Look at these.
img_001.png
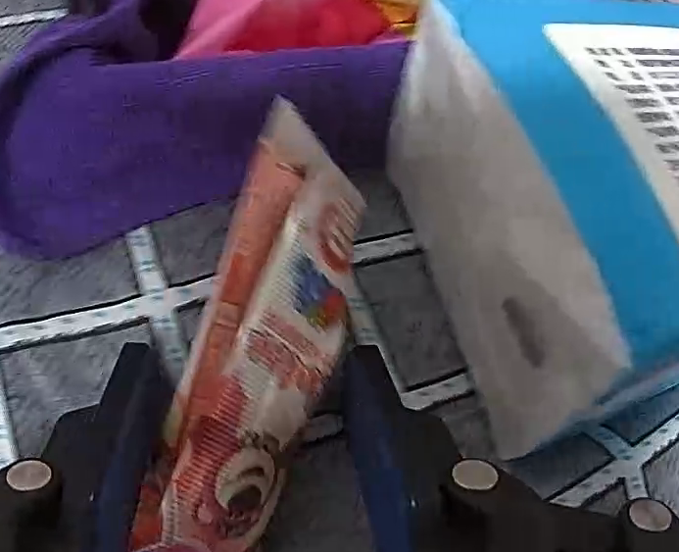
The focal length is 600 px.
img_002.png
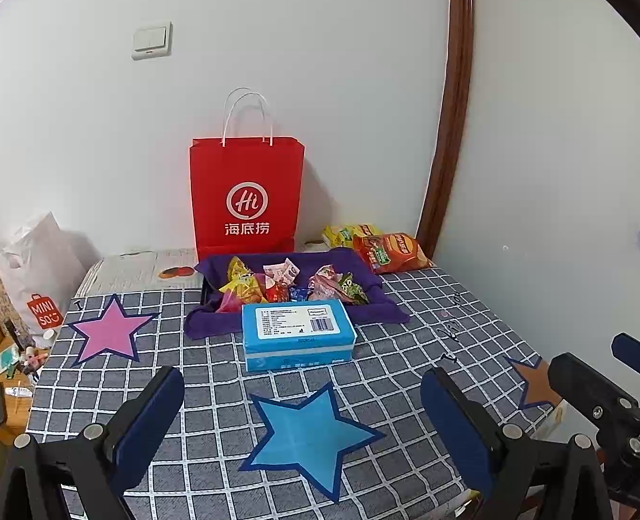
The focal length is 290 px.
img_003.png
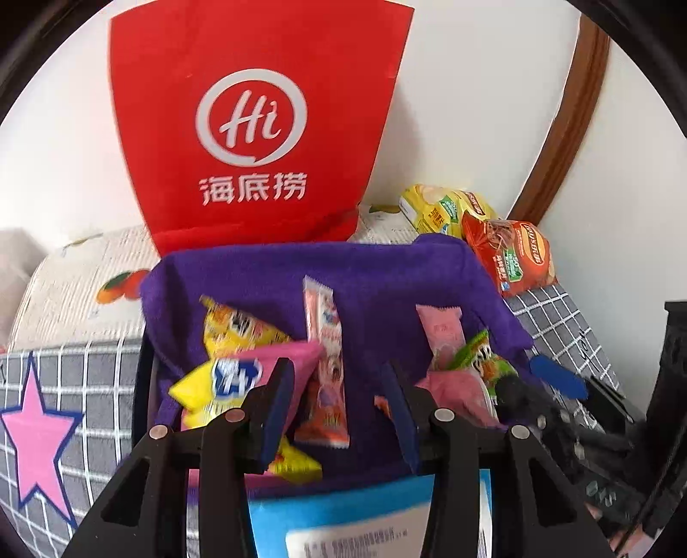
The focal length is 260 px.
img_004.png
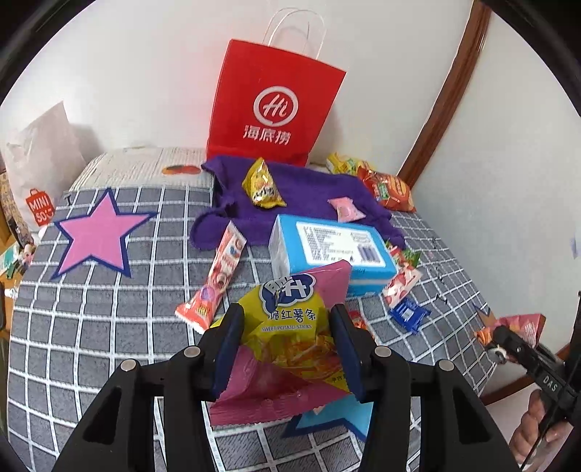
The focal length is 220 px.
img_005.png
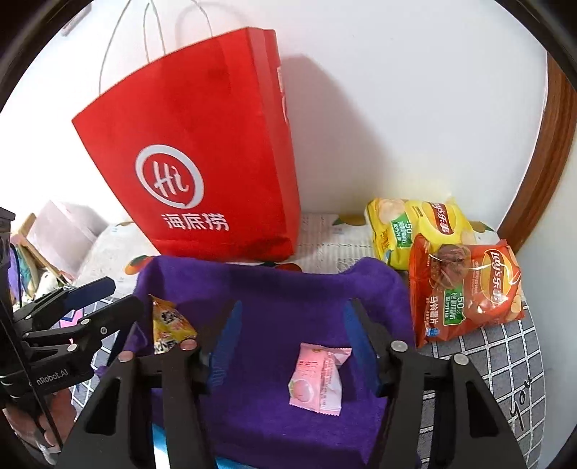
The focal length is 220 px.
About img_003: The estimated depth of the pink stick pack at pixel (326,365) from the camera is 0.17m.
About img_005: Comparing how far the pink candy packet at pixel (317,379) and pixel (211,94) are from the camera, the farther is the pink candy packet at pixel (317,379).
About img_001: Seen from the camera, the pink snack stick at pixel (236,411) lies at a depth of 0.09m.
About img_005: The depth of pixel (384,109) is 0.23m.
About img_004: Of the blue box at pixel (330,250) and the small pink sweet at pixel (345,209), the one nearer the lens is the blue box.
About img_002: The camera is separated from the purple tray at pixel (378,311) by 0.50m.
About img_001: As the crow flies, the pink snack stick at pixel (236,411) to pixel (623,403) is 0.08m.
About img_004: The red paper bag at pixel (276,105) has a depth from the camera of 0.35m.
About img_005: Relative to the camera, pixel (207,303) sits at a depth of 0.26m.
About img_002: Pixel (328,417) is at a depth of 0.33m.
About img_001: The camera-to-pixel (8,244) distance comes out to 0.12m.
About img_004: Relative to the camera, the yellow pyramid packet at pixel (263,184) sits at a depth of 0.35m.
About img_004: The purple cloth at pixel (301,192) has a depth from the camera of 0.44m.
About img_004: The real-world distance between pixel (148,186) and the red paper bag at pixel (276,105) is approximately 0.27m.
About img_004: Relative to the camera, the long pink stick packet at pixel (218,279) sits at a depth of 0.22m.
